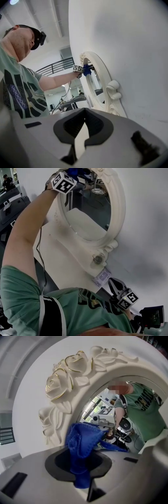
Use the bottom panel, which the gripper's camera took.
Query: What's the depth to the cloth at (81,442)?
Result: Approx. 3.4 in.
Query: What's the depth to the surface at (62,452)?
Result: Approx. 2.6 in.
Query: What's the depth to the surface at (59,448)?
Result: Approx. 3.0 in.
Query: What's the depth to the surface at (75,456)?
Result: Approx. 3.1 in.
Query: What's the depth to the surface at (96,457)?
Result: Approx. 2.7 in.
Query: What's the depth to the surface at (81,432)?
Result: Approx. 3.7 in.
